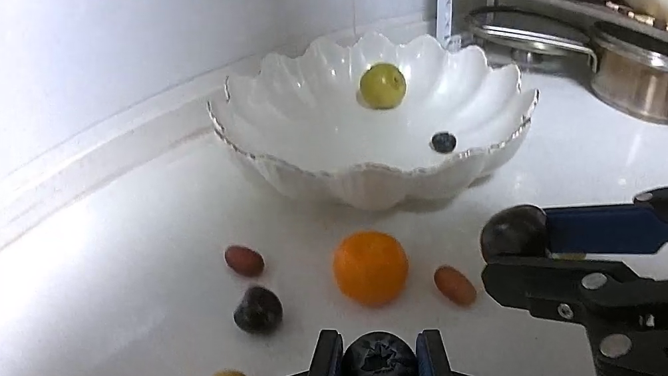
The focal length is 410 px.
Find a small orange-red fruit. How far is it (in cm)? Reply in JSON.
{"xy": [455, 285], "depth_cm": 24.1}
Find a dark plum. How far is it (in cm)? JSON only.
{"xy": [509, 229], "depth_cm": 13.8}
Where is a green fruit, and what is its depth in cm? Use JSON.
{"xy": [381, 87], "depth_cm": 39.7}
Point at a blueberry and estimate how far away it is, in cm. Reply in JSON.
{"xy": [442, 143], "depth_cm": 34.8}
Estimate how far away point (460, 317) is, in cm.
23.9
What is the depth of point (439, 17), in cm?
51.9
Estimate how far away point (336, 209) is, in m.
0.318
